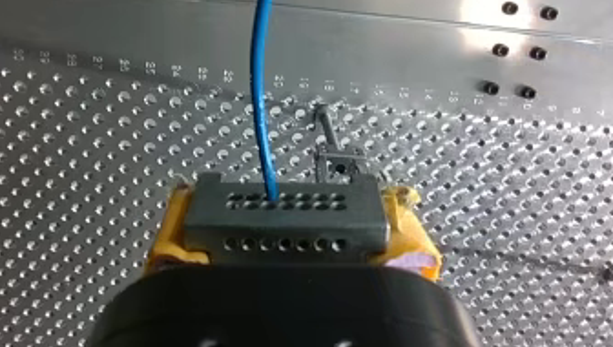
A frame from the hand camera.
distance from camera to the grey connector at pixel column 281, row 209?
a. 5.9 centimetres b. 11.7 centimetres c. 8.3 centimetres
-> b. 11.7 centimetres
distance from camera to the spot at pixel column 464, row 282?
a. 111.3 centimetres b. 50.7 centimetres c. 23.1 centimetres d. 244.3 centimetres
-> b. 50.7 centimetres
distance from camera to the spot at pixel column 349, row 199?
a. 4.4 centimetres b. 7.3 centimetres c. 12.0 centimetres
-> c. 12.0 centimetres
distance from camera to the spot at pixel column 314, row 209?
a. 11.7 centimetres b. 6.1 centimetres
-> a. 11.7 centimetres
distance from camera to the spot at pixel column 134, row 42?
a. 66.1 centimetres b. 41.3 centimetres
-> b. 41.3 centimetres
